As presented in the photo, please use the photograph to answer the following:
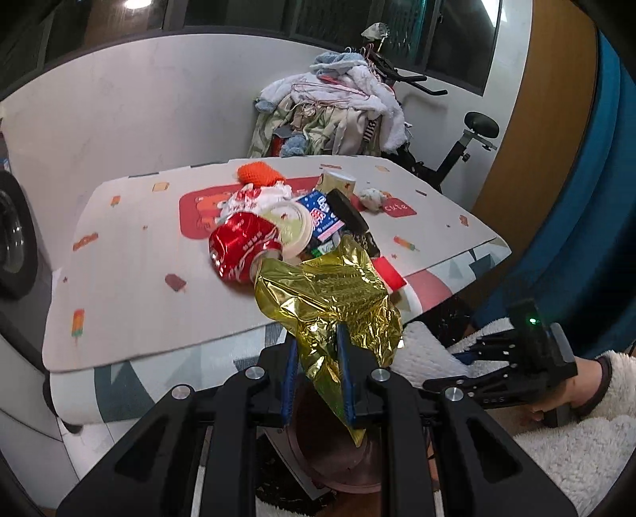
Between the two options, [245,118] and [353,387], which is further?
[245,118]

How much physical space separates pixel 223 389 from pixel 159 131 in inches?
49.36

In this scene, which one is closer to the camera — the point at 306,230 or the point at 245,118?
the point at 306,230

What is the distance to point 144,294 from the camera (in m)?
0.26

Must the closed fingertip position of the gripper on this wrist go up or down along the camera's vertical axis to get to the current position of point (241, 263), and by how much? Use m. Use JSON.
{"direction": "up", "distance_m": 0.035}

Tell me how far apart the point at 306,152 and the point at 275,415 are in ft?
3.57

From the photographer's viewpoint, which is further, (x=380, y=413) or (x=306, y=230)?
(x=306, y=230)

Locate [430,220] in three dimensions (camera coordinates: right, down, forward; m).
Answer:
(0.270, -0.104, 0.530)

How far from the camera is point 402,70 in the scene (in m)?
1.23

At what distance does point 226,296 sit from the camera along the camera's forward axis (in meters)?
0.29

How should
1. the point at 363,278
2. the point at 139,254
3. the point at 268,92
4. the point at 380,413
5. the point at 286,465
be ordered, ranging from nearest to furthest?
the point at 380,413 → the point at 363,278 → the point at 139,254 → the point at 286,465 → the point at 268,92

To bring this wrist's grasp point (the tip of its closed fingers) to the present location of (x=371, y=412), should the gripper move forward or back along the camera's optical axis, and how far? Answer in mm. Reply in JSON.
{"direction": "back", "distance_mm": 65}

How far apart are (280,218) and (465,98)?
5.024ft

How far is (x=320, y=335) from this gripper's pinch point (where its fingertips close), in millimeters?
5

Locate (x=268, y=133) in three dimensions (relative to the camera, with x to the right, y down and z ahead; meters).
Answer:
(-0.246, -0.672, 1.118)

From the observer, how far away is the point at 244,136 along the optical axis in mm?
1206

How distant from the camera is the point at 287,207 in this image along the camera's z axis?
343 millimetres

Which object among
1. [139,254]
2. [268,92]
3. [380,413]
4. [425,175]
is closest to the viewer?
[380,413]

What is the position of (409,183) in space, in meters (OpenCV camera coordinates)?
(0.288, -0.252, 0.692)

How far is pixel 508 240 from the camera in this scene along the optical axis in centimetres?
77.0

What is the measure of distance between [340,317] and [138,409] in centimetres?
23.6

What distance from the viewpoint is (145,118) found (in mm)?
761

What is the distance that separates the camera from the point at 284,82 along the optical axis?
1.04 meters

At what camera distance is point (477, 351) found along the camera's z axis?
239 millimetres

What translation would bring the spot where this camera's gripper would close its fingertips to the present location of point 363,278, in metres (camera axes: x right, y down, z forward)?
(0.033, -0.025, 0.039)

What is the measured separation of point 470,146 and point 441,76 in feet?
1.86

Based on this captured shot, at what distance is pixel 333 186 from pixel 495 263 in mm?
420
